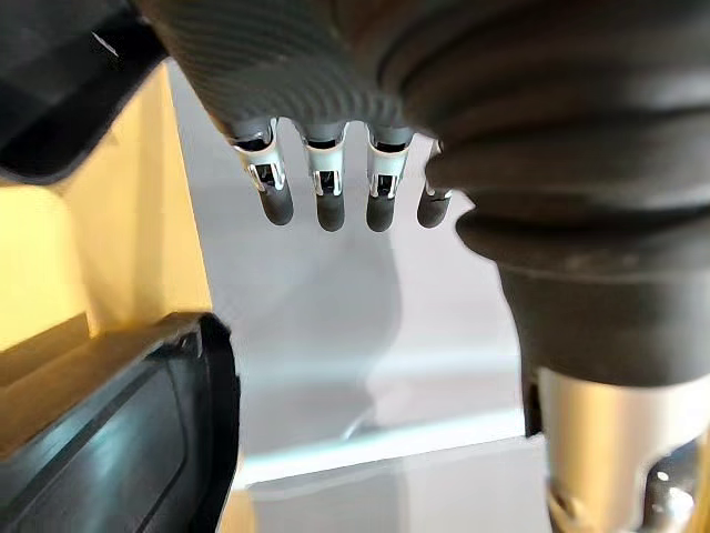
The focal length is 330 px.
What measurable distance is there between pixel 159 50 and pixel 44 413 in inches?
7.89

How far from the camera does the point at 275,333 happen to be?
71.8 centimetres

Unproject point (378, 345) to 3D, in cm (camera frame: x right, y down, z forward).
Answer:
(4.0, 15.5, 77.4)

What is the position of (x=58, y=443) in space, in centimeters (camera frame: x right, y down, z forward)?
(-11.5, 6.2, 12.7)

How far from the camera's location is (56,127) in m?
0.143

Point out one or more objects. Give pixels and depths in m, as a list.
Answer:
- housing [123,444]: 0.167 m

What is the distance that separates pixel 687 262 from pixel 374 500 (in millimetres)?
961

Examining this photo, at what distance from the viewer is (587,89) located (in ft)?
0.140

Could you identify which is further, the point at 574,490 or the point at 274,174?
the point at 274,174

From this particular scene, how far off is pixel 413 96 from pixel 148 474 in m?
0.225

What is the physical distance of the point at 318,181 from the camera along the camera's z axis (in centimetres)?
15.3

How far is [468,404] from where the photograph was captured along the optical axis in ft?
2.777

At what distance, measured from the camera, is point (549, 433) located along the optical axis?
63 millimetres

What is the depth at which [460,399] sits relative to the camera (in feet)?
2.756

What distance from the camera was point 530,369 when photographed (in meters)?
0.063

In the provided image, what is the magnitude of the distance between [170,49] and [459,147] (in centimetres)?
6.7

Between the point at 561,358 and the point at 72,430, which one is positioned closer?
the point at 561,358

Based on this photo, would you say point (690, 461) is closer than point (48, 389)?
Yes
